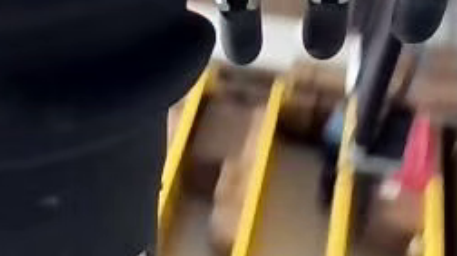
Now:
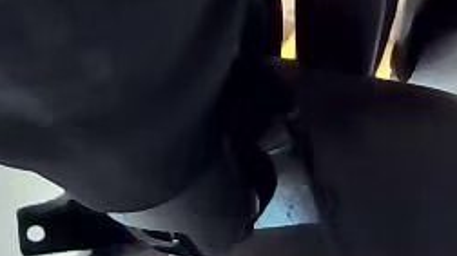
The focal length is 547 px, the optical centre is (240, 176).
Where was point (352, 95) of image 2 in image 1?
moved
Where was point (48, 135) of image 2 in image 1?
on the gripper
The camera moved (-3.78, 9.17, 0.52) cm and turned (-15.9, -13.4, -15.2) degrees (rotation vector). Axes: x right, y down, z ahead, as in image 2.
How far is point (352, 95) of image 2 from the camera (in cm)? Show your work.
In image 1: it moved, so can't triangulate
Depth by eye: about 8.7 cm
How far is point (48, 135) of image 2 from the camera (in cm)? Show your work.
In image 1: it moves with the camera, so can't triangulate
Depth by eye: about 6.7 cm
